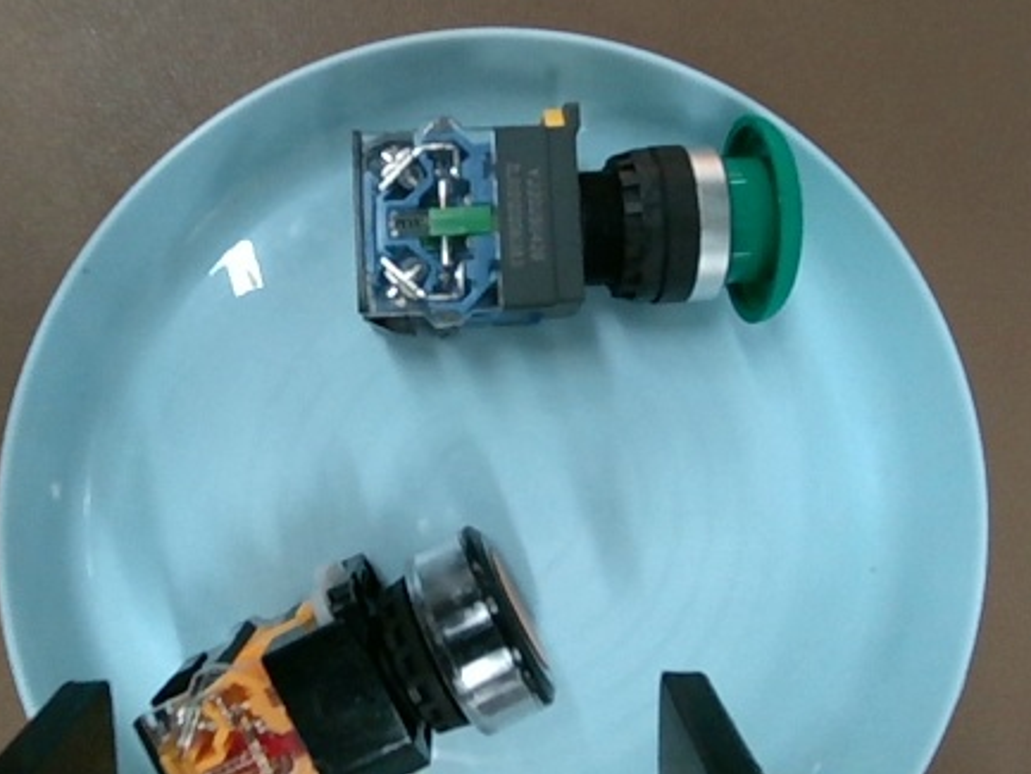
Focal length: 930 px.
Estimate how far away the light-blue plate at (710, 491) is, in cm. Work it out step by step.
True size ≈ 18.3 cm
Edges: (1, 467), (982, 467)
Size in the image = 982 − 1 = 981 px
Distance from the camera = focal length × true size ÷ size in the image = 930 × 18.3 ÷ 981 = 17.3 cm
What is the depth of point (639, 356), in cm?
19.1
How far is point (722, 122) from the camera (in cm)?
17.9
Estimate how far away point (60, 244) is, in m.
0.188
